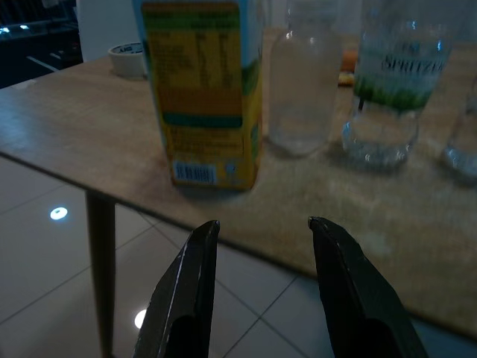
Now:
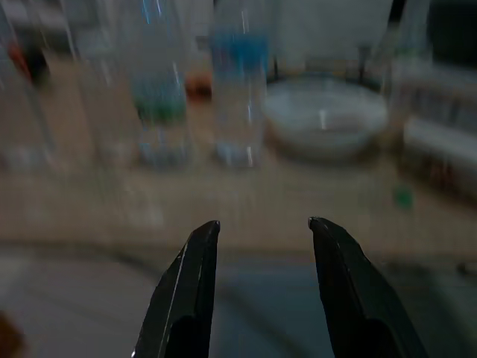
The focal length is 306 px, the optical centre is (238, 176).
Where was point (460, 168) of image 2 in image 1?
out of view
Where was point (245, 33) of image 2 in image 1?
out of view
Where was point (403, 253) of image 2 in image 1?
out of view
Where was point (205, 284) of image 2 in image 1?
on the gripper
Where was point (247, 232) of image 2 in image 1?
out of view
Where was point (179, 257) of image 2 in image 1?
on the gripper
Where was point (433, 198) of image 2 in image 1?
out of view
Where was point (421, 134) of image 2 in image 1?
out of view
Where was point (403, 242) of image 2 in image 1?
out of view
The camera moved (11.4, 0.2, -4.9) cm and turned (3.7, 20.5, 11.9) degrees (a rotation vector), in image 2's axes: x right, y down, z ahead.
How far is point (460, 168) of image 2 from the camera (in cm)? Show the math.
In image 1: out of view, so can't triangulate
Estimated depth ≈ 28.5 cm
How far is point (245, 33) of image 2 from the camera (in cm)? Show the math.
In image 1: out of view, so can't triangulate
Estimated depth ≈ 28.1 cm
